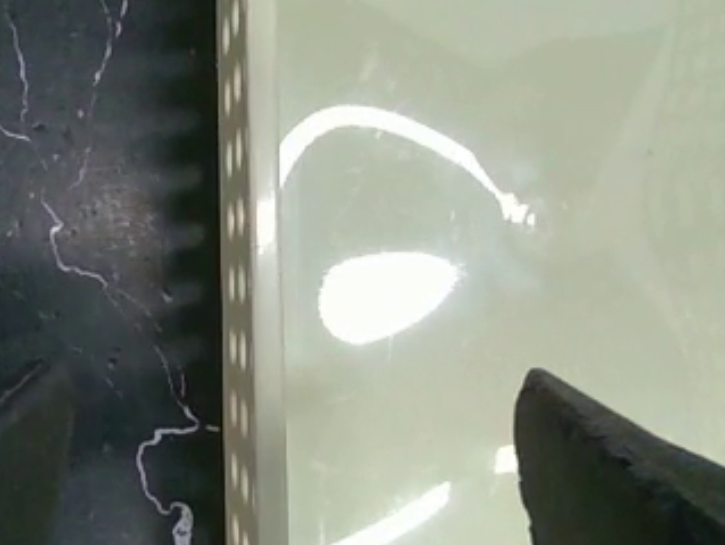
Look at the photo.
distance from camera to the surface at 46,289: 8.5in
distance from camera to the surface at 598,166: 10.7in
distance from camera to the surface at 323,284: 9.5in
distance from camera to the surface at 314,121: 9.5in
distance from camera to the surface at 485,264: 10.2in
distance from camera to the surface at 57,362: 8.6in
